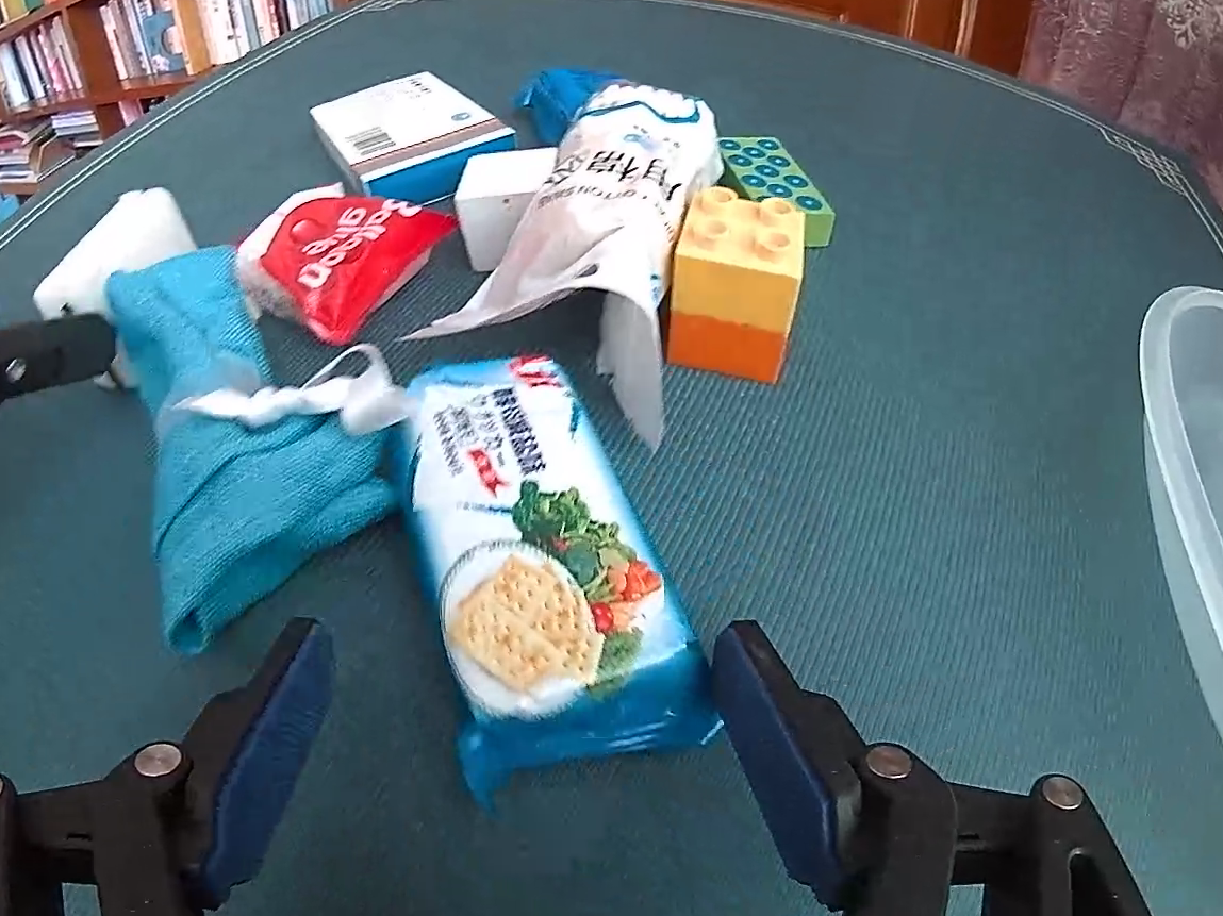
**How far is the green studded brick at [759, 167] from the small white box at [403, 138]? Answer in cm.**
roughly 14.0 centimeters

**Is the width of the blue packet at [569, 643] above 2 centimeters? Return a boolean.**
true

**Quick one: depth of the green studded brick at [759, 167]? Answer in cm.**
roughly 21.7 centimeters

